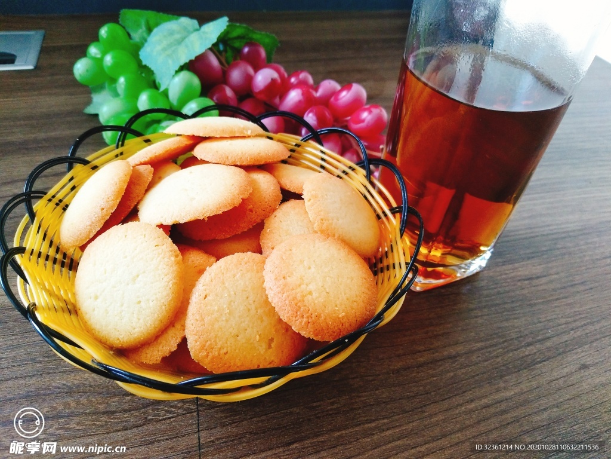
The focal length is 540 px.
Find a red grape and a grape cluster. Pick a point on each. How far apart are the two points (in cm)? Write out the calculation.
Red grape: pixel (207, 69), depth ≈ 32.1 cm
Grape cluster: pixel (227, 88), depth ≈ 31.9 cm
Difference across the image ≈ 1.7 cm
Depth difference = 32.1 - 31.9 = 0.2 cm
Distance = sqrt(difference across the image^2 + depth difference^2) = sqrt(1.7^2 + 0.2^2) = 1.7 cm
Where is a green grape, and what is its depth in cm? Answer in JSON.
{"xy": [117, 108], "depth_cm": 30.2}
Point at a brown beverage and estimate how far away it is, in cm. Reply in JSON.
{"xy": [466, 147], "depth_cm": 22.4}
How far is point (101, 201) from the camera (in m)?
0.217
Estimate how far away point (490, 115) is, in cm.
21.4
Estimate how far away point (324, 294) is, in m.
0.201
